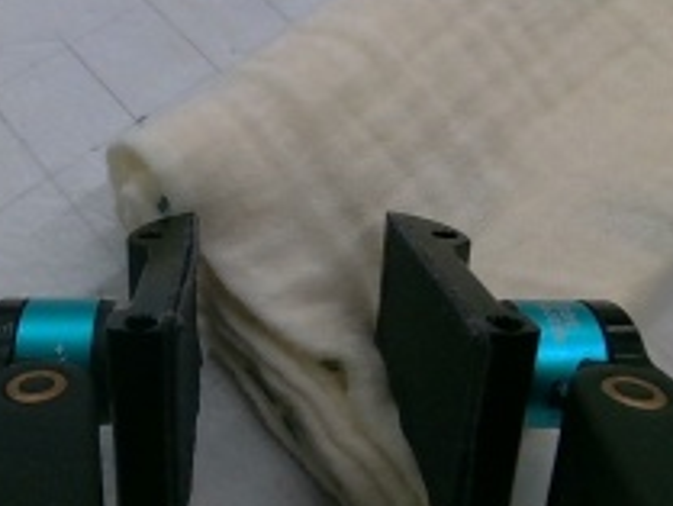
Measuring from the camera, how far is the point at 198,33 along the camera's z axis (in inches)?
5.49

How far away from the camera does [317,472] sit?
100 millimetres

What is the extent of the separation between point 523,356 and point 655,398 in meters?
0.012

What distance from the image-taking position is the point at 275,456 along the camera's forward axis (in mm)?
103

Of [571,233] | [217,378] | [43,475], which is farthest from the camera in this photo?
[571,233]

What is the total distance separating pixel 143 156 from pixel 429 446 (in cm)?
5.4

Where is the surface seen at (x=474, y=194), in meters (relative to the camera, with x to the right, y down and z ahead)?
(0.022, -0.009, 0.117)

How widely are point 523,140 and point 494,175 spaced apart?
0.036 ft

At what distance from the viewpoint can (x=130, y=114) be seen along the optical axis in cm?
12.8

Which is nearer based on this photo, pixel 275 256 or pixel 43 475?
pixel 43 475

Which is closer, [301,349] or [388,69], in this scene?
[301,349]

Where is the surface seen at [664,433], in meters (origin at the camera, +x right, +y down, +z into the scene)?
(0.028, 0.016, 0.066)

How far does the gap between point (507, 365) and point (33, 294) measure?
0.249 feet

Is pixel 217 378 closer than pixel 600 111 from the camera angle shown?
Yes

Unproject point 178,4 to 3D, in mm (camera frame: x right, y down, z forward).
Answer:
(-33, -52, 142)

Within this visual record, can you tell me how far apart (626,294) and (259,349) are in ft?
0.184

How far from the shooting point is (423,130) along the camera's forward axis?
0.118 meters

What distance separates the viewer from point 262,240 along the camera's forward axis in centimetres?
9.9

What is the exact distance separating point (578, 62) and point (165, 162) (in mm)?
84

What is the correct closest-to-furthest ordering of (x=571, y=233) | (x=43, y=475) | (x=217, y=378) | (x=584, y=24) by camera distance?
1. (x=43, y=475)
2. (x=217, y=378)
3. (x=571, y=233)
4. (x=584, y=24)

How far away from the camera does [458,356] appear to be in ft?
0.249

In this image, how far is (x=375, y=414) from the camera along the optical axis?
0.307 feet

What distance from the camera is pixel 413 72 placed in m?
0.120
